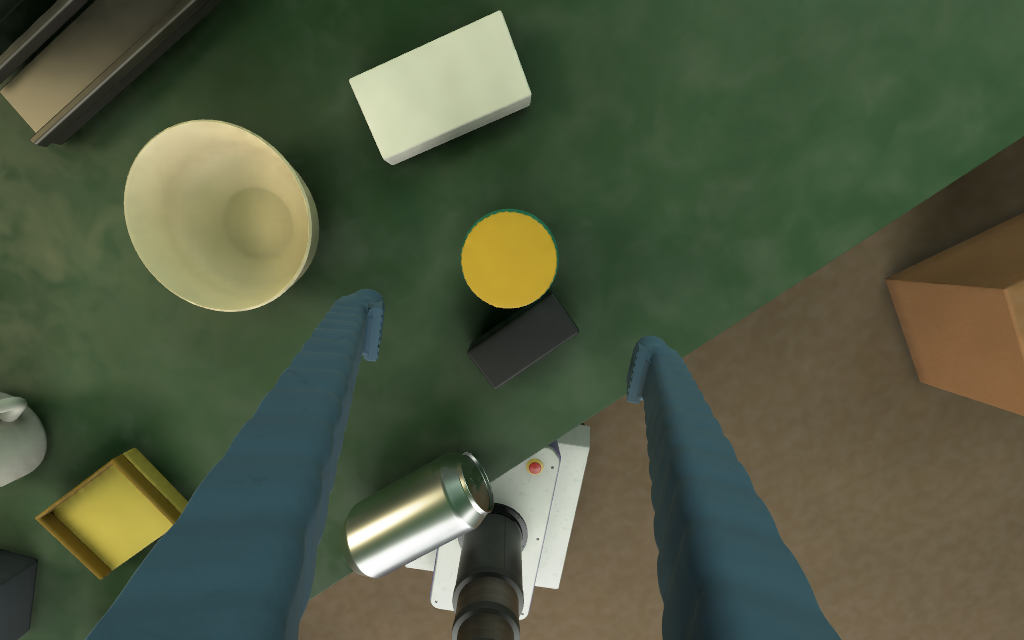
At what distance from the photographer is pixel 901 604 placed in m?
1.41

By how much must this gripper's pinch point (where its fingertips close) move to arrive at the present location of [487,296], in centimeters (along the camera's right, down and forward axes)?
(-1.1, -3.1, -7.4)

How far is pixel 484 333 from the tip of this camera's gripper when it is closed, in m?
0.04

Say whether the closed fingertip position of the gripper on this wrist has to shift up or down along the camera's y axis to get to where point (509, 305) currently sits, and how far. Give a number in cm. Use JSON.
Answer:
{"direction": "up", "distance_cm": 2.6}

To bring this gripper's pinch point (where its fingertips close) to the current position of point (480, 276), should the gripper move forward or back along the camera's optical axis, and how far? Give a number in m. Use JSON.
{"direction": "back", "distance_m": 0.076}

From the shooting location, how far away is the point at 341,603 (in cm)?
141.2

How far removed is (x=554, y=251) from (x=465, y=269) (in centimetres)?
5.3

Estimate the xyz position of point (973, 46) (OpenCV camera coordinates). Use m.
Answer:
(0.352, -0.209, 0.294)

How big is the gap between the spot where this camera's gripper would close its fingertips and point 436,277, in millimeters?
84

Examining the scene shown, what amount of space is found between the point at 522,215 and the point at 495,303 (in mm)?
53

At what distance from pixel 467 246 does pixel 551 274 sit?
52 mm

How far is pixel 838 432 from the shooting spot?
50.68 inches

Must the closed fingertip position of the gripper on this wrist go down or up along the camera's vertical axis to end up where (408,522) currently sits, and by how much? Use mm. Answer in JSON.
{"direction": "down", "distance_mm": 140}

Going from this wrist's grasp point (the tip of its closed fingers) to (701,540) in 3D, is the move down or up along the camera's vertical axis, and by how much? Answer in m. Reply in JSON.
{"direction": "down", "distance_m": 0.031}

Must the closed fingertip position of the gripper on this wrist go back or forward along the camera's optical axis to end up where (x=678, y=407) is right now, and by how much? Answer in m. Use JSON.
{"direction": "back", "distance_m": 0.135}

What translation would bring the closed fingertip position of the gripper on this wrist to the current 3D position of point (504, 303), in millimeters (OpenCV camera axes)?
(-1, -27, -73)

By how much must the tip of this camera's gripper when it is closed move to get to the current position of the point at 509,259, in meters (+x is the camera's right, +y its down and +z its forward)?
(0.002, -0.052, -0.078)

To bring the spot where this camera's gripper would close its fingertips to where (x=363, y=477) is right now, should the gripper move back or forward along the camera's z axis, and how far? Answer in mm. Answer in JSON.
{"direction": "forward", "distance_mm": 58}

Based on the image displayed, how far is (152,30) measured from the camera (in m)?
0.27

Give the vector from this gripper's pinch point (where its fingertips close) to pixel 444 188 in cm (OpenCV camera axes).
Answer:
(-5.2, -12.4, 1.0)
